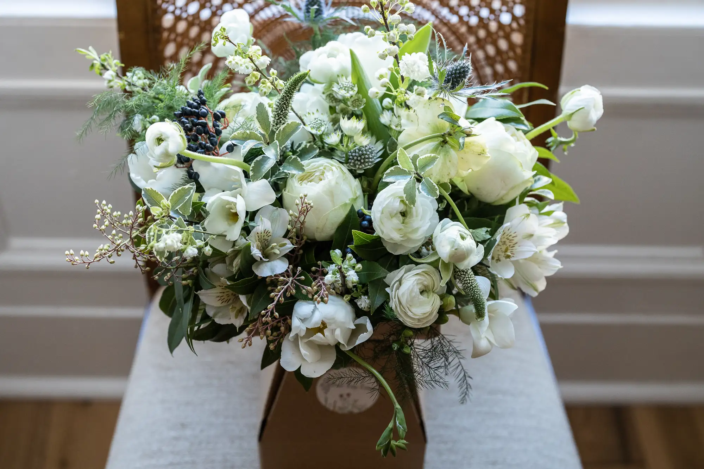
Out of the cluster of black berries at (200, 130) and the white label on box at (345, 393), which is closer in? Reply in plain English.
Between the cluster of black berries at (200, 130) and the white label on box at (345, 393), the one more in the foreground is the cluster of black berries.

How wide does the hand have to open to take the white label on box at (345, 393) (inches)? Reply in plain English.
To fit around the white label on box at (345, 393), the fingers should spread 2.2 in.

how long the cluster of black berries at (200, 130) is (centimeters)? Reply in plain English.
Measured along its longest side, the cluster of black berries at (200, 130) is about 7.0 cm.

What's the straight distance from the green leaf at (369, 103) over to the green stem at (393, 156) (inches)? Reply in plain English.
The vector from the green leaf at (369, 103) to the green stem at (393, 156) has a length of 2.4 in.

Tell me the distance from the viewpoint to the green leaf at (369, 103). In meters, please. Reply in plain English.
Relative to the camera, the green leaf at (369, 103) sits at a depth of 0.679 m.

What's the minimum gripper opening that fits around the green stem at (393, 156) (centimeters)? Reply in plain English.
The physical width of the green stem at (393, 156) comes out to 0.4 cm.

